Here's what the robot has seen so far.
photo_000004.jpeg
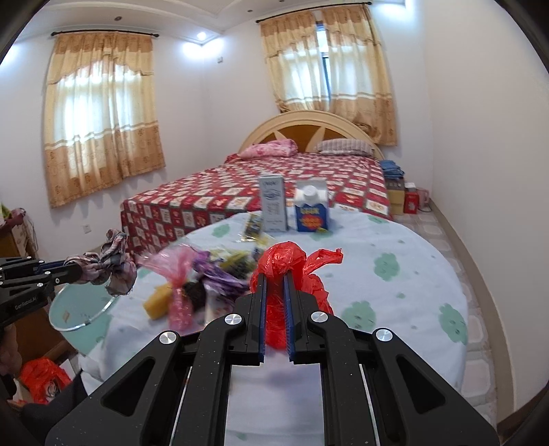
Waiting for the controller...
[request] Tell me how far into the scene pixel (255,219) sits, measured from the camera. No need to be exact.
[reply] 0.5 metres
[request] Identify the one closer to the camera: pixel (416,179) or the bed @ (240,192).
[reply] the bed @ (240,192)
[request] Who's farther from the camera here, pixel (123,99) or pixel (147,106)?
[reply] pixel (147,106)
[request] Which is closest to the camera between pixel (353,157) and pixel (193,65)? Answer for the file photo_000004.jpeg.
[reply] pixel (353,157)
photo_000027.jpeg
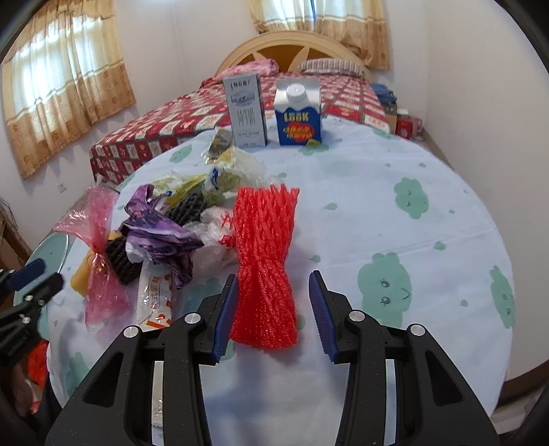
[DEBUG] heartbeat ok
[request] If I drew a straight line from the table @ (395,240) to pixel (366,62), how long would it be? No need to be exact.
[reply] 2.4 metres
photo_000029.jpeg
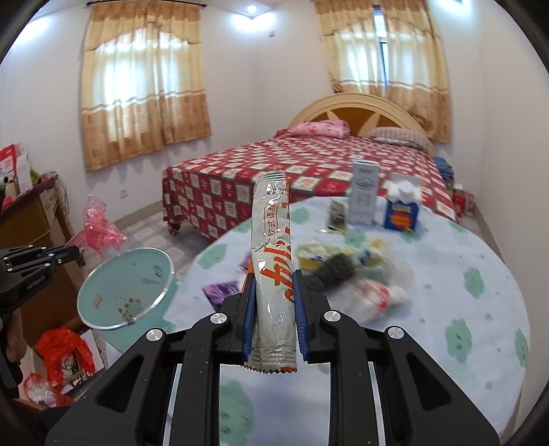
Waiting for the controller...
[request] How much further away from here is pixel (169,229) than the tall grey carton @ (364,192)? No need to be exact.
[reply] 1.2 metres
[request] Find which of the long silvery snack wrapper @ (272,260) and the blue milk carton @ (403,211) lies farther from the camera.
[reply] the blue milk carton
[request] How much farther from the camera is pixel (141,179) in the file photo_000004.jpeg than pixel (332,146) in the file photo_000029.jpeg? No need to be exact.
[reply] 0.7 metres
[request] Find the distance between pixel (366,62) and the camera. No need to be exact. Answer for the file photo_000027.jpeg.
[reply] 1.6 metres
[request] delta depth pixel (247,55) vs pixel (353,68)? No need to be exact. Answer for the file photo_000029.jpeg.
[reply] 0.5 metres
